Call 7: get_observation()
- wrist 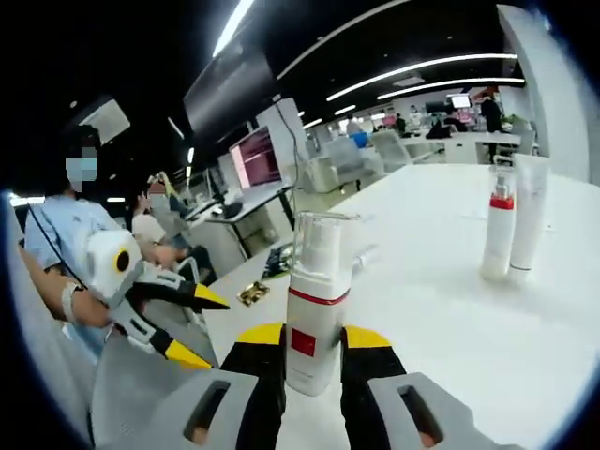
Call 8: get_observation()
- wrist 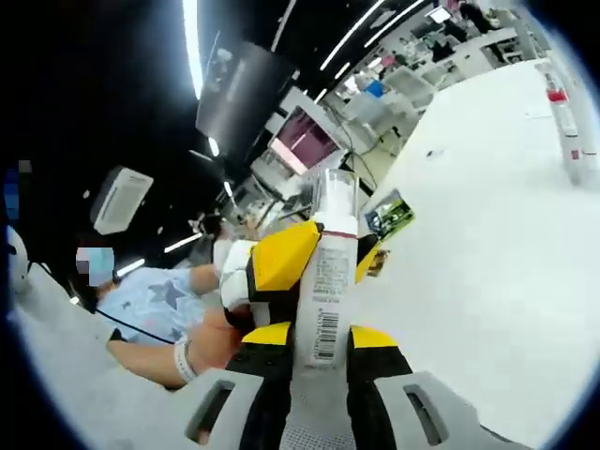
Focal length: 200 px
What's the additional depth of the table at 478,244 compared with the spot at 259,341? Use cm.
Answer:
About 13.2 centimeters
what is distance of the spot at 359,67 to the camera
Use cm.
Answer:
About 364.5 centimeters
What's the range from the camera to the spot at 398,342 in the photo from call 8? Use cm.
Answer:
About 22.8 centimeters
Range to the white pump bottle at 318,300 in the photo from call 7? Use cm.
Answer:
About 8.9 centimeters
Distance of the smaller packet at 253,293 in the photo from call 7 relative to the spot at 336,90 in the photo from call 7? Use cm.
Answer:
About 544.7 centimeters
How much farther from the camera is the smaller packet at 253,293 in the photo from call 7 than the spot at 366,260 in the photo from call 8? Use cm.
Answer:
27.4 centimeters
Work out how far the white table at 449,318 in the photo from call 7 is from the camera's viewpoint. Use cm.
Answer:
About 19.7 centimeters
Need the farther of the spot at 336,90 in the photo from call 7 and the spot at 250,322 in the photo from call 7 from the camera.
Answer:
The spot at 336,90 in the photo from call 7
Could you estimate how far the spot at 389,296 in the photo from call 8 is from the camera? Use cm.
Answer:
About 30.0 centimeters
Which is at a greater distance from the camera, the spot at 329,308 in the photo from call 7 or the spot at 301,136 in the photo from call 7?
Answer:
The spot at 301,136 in the photo from call 7
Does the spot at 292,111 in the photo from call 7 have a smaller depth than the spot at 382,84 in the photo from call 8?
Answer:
No
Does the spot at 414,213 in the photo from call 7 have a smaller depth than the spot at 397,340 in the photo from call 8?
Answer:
No
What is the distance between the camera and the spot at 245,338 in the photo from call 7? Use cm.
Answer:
About 8.1 centimeters
